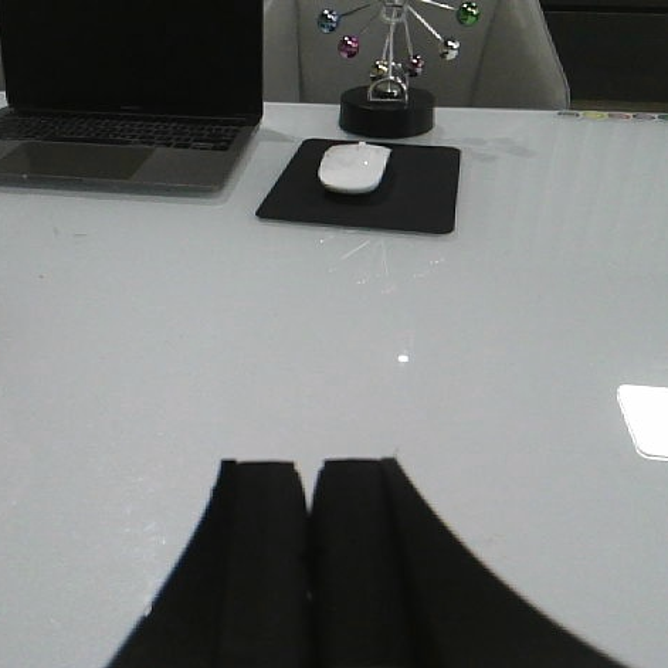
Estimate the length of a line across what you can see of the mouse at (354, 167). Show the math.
True size: about 5.8 cm
Edge pixels: (321, 161), (382, 173)
Size in pixels = sqrt((382 - 321)^2 + (173 - 161)^2) = 62 px
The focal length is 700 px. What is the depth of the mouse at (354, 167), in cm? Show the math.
Depth = focal length * true size / size in pixels = 700 * 5.8 / 62 = 65.5 cm
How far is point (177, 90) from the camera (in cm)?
78.4
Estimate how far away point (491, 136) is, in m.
0.757
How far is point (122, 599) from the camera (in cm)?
27.9
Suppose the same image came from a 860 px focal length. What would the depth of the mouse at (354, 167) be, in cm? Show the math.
Depth = focal length * true size / size in pixels = 860 * 5.8 / 62 = 80.5 cm
